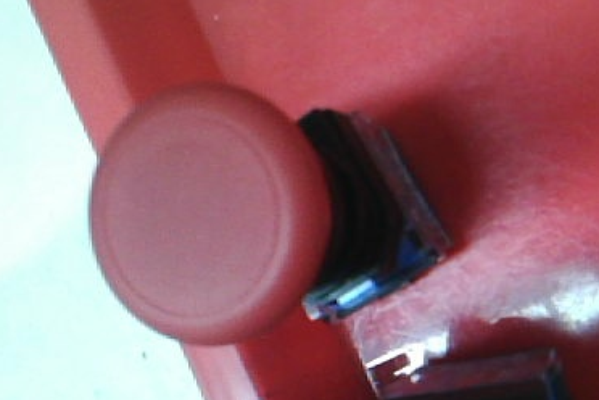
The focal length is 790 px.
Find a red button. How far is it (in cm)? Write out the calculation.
Pixel: (211, 207)
Endpoints: (210, 86), (210, 342)
Apparent span = 342 - 86 = 256 px
Physical span ≈ 3.7 cm
Distance = focal length · physical span / apparent span = 790 · 3.7 / 256 = 11.4 cm
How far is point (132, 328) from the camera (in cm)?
20.9
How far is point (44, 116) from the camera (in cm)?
21.5
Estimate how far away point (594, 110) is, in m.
0.173
